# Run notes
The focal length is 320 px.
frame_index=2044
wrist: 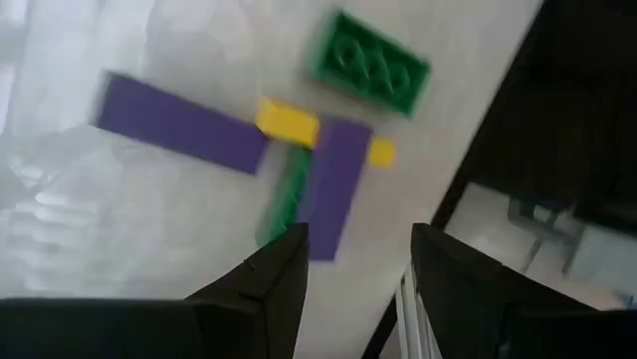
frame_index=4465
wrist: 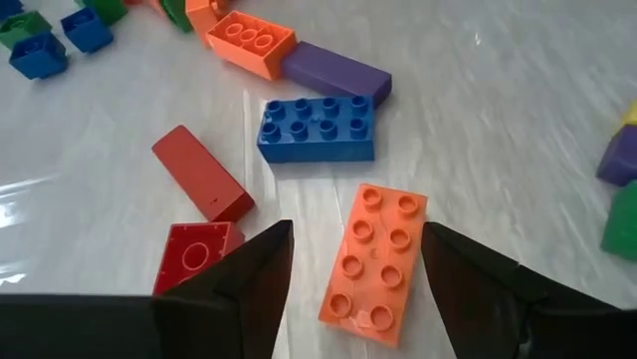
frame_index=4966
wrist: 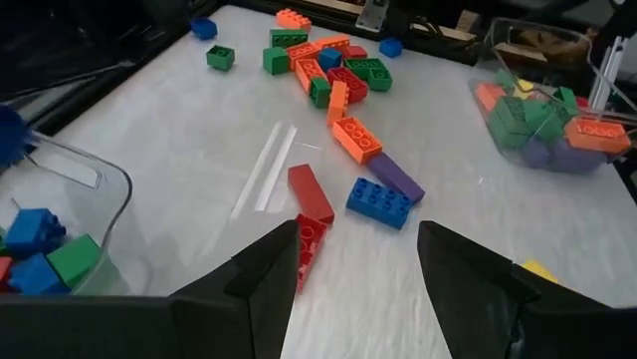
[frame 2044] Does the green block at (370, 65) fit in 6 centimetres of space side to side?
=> yes
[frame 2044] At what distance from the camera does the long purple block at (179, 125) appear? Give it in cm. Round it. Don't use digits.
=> fourteen centimetres
